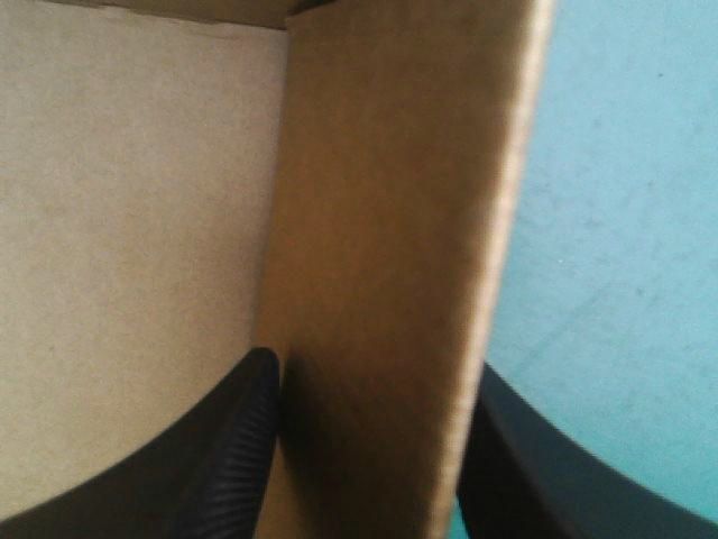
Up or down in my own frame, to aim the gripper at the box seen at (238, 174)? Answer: up
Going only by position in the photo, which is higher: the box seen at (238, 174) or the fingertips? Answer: the box seen at (238, 174)
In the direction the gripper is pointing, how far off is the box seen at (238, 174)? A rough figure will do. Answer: 4cm
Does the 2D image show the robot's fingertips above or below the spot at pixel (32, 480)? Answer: above
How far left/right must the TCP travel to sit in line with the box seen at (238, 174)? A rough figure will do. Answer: 3cm left
